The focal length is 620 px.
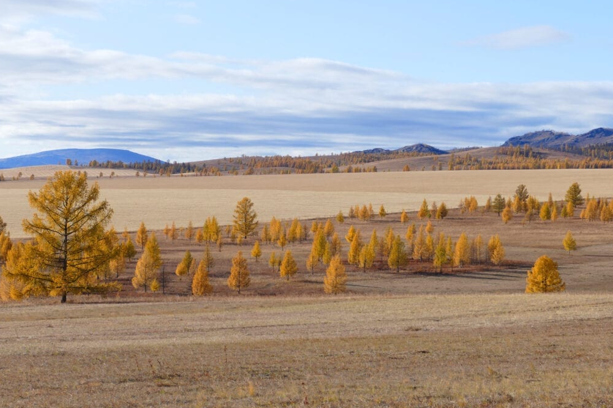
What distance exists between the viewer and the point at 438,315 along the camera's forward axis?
33.6m

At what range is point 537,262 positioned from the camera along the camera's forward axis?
6503 cm

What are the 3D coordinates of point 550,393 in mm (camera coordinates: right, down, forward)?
(6166, 4787, 15842)

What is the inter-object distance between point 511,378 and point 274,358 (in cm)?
808

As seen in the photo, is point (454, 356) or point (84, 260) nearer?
point (454, 356)

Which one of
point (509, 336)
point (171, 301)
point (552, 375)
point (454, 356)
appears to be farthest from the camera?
point (171, 301)

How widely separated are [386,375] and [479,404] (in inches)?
191

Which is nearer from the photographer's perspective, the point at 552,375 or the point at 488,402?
the point at 488,402

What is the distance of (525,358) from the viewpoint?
21.8 m

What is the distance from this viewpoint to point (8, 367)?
807 inches

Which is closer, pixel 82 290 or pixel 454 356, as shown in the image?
pixel 454 356

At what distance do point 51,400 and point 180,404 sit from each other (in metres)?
3.55

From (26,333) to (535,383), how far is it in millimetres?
22341

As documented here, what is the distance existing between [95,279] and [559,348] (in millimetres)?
65060

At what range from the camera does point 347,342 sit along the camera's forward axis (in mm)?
25471

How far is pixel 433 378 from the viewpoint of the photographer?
1849cm

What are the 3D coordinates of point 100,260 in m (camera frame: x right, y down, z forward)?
(-14.75, 4.05, 44.00)

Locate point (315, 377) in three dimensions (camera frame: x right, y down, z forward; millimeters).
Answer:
(281, 5381, 19204)

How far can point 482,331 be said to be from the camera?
28.0 meters

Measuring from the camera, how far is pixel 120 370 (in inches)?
791

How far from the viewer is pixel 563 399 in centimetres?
1504

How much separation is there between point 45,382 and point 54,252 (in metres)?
26.8

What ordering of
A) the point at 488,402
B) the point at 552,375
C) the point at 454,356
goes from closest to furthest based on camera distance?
the point at 488,402
the point at 552,375
the point at 454,356
